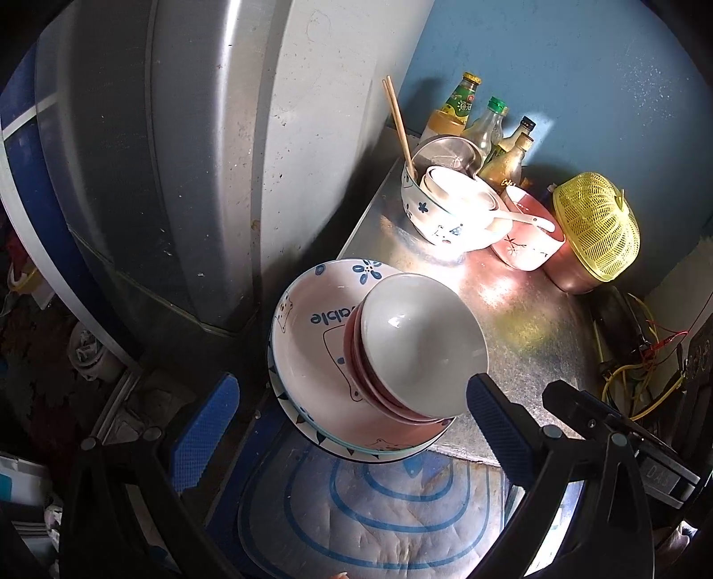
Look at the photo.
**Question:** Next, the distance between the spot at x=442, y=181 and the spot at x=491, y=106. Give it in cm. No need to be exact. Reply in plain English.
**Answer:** Straight line: 19 cm.

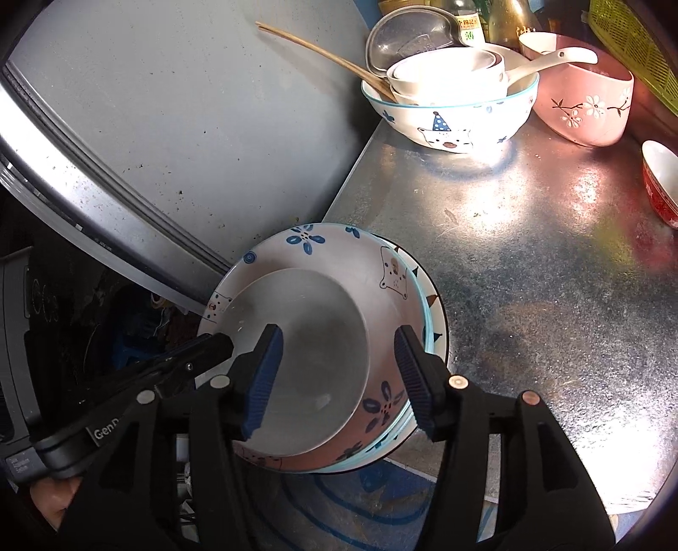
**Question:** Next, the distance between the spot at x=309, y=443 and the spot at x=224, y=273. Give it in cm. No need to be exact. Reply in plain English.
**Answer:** Straight line: 21 cm.

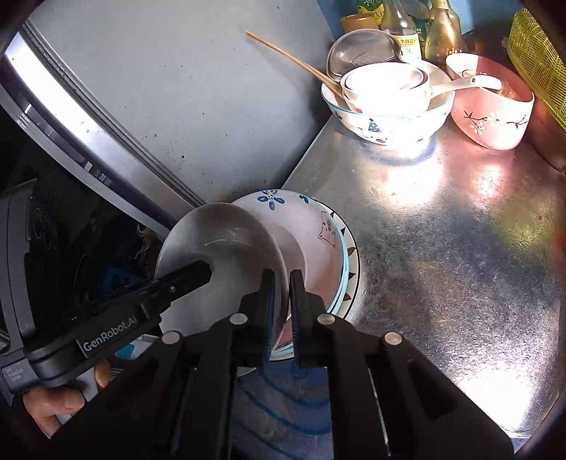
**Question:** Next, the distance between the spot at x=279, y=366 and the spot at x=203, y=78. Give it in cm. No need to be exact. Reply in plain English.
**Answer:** Straight line: 37 cm.

